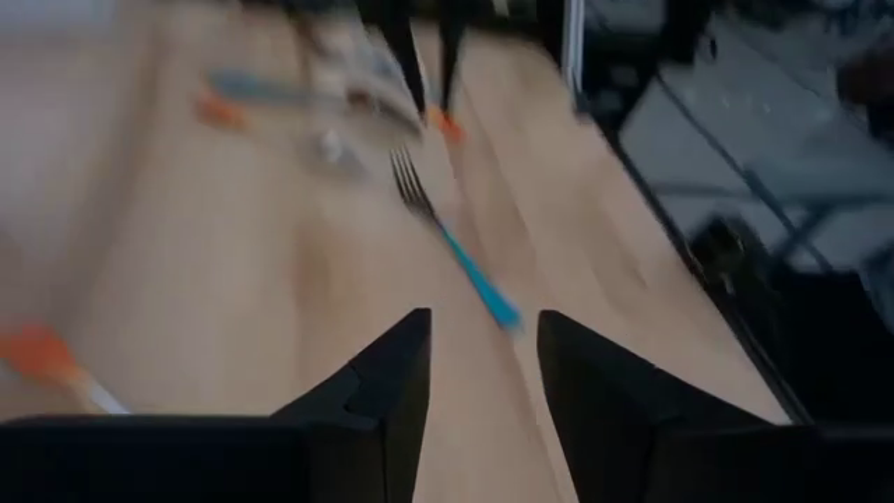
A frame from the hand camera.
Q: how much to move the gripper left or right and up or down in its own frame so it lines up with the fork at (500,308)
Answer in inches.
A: Right 1.0 in; down 3.5 in.
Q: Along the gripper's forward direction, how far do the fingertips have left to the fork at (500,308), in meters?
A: 0.194 m.
